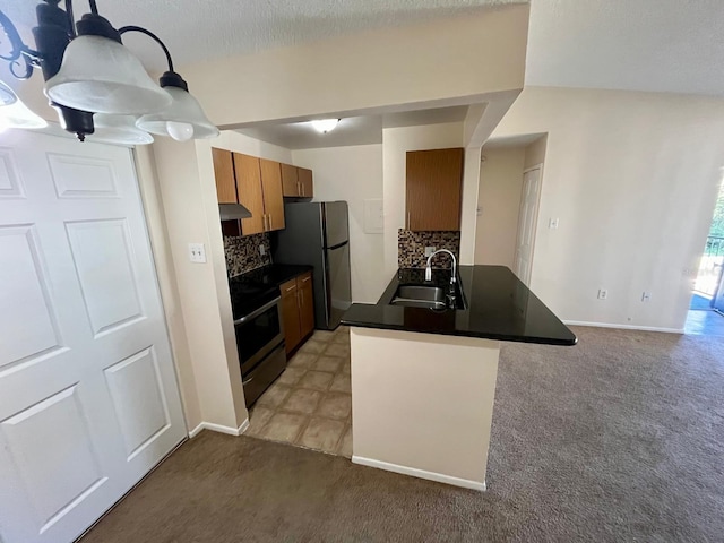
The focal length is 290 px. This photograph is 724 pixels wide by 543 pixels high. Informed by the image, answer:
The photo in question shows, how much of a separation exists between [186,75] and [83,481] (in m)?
2.15

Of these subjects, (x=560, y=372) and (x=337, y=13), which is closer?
(x=337, y=13)

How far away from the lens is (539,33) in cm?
201

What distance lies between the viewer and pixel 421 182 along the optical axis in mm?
2758

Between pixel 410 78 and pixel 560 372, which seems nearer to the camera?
pixel 410 78

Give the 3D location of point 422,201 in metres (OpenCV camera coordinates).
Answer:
(0.58, -0.67, 2.79)

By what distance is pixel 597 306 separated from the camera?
353 cm

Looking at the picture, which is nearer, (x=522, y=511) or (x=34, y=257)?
(x=34, y=257)

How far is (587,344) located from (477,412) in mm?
2468

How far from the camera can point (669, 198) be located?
3.13 metres

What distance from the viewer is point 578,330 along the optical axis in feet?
11.6

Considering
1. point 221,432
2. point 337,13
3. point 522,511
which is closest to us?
point 337,13

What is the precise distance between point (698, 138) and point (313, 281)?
4335mm

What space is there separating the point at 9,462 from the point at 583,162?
485 cm

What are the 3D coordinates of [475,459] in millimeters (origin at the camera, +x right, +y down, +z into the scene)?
(626, 1037, 1594)

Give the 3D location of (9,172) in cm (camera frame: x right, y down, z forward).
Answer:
(-142, -40, 117)

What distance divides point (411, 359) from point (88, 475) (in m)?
1.75

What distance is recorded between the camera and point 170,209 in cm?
174

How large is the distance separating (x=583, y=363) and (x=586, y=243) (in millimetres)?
1445

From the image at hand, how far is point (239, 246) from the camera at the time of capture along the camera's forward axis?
119 inches

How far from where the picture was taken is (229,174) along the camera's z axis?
93.4 inches

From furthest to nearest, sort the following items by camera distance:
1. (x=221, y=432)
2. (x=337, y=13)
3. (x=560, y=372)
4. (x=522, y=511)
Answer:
(x=560, y=372) → (x=221, y=432) → (x=522, y=511) → (x=337, y=13)

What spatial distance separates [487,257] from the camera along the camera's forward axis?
14.5ft
